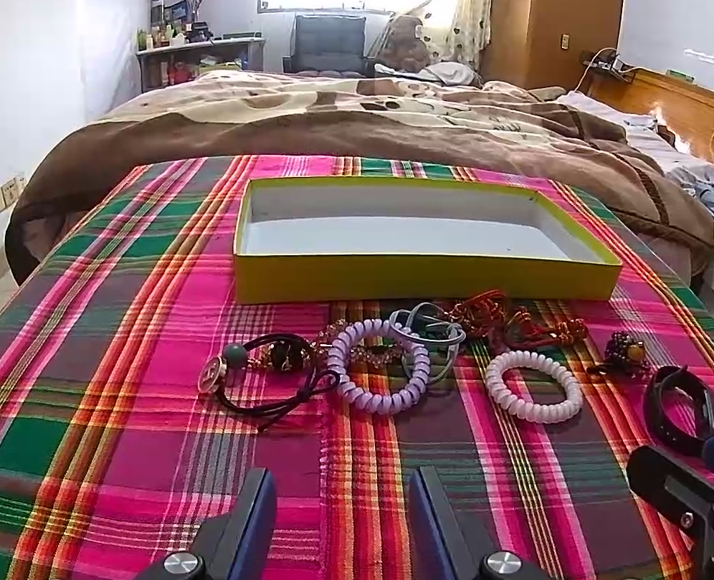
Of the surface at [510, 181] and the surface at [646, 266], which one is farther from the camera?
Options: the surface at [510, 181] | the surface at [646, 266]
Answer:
the surface at [510, 181]
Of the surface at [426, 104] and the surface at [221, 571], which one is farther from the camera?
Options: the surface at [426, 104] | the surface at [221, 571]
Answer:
the surface at [426, 104]
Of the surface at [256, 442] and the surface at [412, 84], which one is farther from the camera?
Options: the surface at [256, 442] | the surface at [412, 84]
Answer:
the surface at [412, 84]
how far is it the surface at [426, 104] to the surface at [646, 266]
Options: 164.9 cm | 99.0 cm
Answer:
99.0 cm
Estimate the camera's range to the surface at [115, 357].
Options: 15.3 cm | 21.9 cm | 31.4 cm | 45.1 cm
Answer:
21.9 cm
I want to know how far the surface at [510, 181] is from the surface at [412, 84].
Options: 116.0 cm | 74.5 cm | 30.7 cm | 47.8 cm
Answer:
116.0 cm
